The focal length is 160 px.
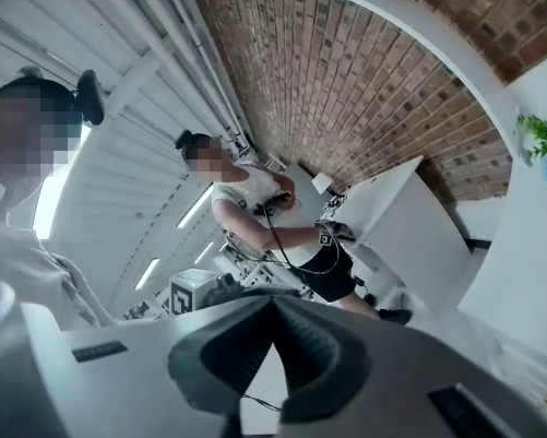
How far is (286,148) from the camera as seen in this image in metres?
2.20

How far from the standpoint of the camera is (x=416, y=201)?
671mm

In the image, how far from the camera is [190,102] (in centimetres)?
171.2

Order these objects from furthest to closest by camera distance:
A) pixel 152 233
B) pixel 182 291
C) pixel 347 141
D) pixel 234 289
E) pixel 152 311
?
pixel 152 311 → pixel 152 233 → pixel 347 141 → pixel 234 289 → pixel 182 291

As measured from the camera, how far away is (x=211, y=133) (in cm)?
251.8

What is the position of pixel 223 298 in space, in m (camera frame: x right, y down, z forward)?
(-0.078, 0.125, 0.238)

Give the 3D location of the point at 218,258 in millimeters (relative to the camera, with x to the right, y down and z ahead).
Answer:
(-1523, 1106, 4421)

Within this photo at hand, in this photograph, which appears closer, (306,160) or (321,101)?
(321,101)

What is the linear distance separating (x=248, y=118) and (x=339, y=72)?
6.336 feet

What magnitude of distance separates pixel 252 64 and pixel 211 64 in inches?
17.57

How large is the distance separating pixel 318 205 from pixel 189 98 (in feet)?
7.12

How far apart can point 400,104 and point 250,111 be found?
192.6cm

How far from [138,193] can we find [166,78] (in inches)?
66.97

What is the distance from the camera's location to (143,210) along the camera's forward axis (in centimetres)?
242.4

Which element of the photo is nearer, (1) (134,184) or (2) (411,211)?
(2) (411,211)

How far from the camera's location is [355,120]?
876 millimetres

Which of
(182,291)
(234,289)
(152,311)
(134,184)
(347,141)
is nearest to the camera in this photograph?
(182,291)

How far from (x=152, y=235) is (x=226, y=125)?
262.5 centimetres

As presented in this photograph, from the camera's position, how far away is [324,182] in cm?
171.1

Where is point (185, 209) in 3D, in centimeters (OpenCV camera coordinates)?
(-182.9, -19.7, 315.8)

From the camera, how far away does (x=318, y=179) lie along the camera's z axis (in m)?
1.73

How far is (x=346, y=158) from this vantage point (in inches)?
52.14
